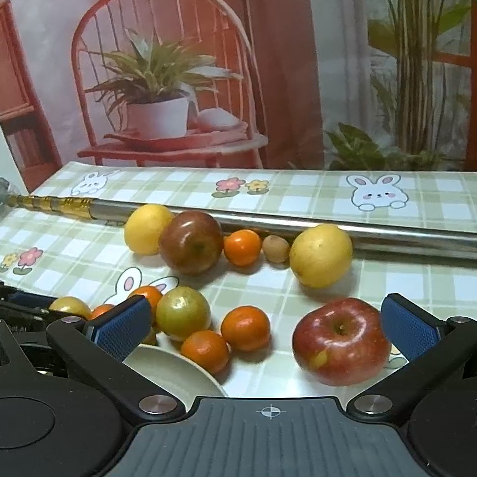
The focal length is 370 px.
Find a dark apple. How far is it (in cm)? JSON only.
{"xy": [191, 241], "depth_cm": 34.3}
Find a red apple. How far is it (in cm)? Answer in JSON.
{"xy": [338, 343], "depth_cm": 22.1}
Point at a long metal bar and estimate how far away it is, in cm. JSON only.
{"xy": [382, 239], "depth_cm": 34.2}
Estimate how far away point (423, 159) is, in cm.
66.4
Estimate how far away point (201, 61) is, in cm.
64.0
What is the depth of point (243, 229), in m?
0.392
